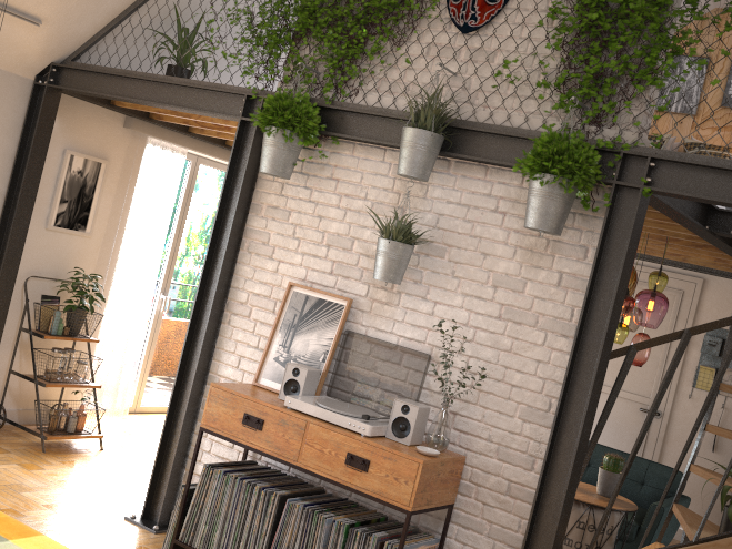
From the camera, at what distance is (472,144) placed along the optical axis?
4821 millimetres

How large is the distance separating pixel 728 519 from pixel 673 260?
14.2 ft

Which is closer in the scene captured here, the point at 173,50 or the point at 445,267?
the point at 445,267

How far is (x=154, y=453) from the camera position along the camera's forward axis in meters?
7.20

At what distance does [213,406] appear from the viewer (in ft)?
16.2

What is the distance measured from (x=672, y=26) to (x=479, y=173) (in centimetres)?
112

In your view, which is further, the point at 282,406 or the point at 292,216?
the point at 292,216

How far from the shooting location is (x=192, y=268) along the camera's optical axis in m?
8.57

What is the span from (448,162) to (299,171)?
0.91 m

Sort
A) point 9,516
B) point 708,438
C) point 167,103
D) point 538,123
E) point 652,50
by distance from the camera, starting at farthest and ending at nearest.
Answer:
1. point 708,438
2. point 167,103
3. point 9,516
4. point 538,123
5. point 652,50

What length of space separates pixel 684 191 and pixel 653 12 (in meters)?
0.81

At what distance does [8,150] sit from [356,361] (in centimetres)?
302

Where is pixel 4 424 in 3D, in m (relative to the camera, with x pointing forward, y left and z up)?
(6.96, 2.55, -1.06)

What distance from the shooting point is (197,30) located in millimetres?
6409

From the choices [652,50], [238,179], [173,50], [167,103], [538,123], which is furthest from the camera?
[173,50]

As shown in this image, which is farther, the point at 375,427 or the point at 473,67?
the point at 473,67

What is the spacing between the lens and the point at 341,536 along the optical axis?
4.49 m

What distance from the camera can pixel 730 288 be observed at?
8701 millimetres

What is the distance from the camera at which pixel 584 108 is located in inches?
179

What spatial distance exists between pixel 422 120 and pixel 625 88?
95 cm

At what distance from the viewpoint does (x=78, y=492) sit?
583 centimetres

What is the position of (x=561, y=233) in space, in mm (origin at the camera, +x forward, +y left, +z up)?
(4571, -909, 191)

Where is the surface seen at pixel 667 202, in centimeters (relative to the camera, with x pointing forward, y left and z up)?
(464, -142, 34)
